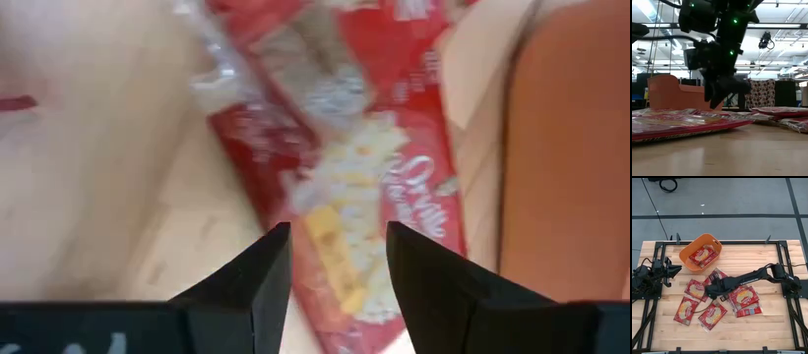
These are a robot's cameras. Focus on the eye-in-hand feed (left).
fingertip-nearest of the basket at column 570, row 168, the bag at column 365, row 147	The bag
